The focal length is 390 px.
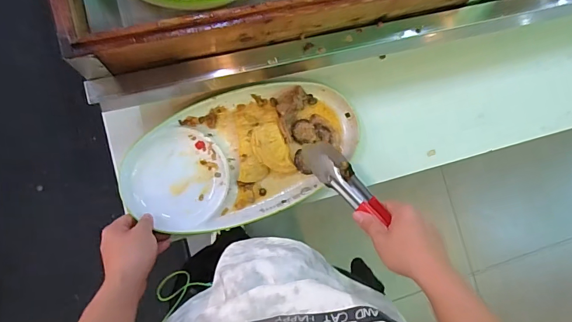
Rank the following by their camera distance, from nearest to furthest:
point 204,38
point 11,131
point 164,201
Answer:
1. point 204,38
2. point 164,201
3. point 11,131

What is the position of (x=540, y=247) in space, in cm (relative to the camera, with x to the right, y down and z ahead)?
(97.5, 32.9, 150.7)

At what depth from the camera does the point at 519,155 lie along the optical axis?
59.28 inches

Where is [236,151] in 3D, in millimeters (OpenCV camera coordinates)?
(-77, -16, 607)

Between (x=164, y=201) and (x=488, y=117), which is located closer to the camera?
(x=164, y=201)

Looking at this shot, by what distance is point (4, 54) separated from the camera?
5.542 feet

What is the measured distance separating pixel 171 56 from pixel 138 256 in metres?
0.24

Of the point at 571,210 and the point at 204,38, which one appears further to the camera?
the point at 571,210

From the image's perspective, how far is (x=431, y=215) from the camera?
136.2 centimetres

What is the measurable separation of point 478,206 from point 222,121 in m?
1.28

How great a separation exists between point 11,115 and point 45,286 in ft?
2.55

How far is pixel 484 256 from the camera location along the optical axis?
1.51 metres

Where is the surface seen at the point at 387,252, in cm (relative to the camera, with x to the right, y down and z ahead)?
(12.1, 10.8, 46.9)

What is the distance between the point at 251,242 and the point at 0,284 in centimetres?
154.9

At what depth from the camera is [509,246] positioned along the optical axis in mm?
1516

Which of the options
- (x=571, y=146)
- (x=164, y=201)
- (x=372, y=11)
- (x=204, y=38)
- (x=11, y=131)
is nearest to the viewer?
(x=204, y=38)

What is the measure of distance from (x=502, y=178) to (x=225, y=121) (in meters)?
1.30

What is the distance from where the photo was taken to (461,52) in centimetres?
75.2

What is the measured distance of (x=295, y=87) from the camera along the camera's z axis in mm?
617

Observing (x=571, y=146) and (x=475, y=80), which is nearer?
(x=475, y=80)

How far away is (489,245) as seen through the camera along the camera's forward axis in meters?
1.52

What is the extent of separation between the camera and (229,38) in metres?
0.47

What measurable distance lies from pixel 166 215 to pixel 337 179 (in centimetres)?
25.6
